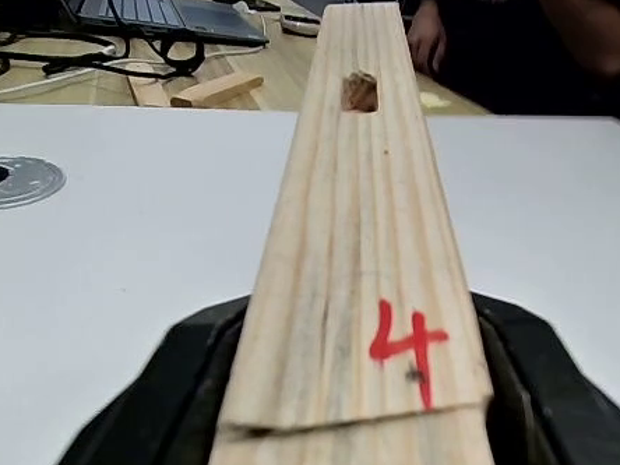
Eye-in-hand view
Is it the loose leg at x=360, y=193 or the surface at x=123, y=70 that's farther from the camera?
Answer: the surface at x=123, y=70
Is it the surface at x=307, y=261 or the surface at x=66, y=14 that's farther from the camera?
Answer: the surface at x=66, y=14
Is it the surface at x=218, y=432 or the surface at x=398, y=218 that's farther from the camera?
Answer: the surface at x=398, y=218
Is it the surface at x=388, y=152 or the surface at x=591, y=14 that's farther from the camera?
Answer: the surface at x=591, y=14
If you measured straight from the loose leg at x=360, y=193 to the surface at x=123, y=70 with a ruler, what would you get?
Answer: 45.1 centimetres
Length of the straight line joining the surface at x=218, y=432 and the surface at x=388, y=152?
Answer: 7.4 centimetres
